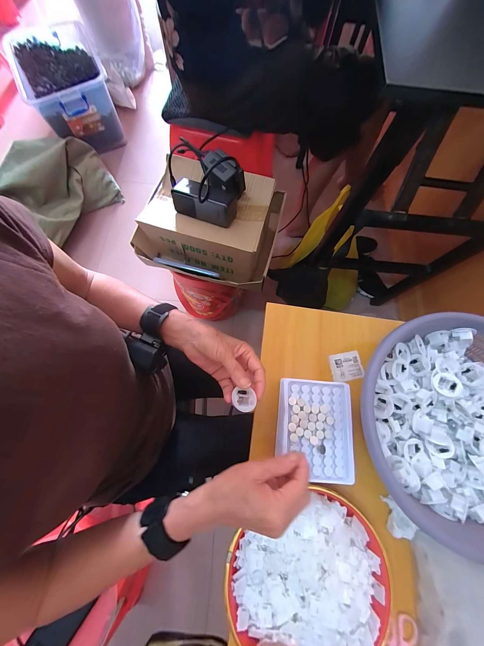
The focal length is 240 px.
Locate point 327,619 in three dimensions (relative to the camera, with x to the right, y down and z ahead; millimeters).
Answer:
(105, 365, 294)

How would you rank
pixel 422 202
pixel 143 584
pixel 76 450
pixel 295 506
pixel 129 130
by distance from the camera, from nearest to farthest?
pixel 76 450 < pixel 295 506 < pixel 422 202 < pixel 143 584 < pixel 129 130

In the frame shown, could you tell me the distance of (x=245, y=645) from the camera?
0.980ft

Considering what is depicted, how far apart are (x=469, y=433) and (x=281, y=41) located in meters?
0.79

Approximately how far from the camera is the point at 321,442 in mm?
328

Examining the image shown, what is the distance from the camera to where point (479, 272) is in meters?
0.68

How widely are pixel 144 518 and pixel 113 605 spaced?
465 millimetres

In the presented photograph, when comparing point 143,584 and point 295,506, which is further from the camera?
point 143,584

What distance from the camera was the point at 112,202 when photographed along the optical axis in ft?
3.39

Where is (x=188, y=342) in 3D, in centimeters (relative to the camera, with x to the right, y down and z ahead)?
(-7.2, 2.6, 32.1)

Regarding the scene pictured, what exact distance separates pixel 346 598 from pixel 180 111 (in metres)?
0.95

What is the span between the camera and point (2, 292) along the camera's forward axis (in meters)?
0.17

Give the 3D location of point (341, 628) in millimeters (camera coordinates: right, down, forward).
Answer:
(123, 378, 295)

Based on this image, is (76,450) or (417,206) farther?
(417,206)

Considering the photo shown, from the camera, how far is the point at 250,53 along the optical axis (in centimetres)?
46.6

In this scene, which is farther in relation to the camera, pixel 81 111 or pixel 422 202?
pixel 81 111

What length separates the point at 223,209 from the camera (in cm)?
46.3

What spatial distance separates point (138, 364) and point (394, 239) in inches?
45.54

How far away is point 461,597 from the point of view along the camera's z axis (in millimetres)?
288

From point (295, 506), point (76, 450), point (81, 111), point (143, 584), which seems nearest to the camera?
point (76, 450)

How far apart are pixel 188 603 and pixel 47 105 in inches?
68.76

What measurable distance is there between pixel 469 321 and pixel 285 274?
0.52 meters

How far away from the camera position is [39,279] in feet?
0.69
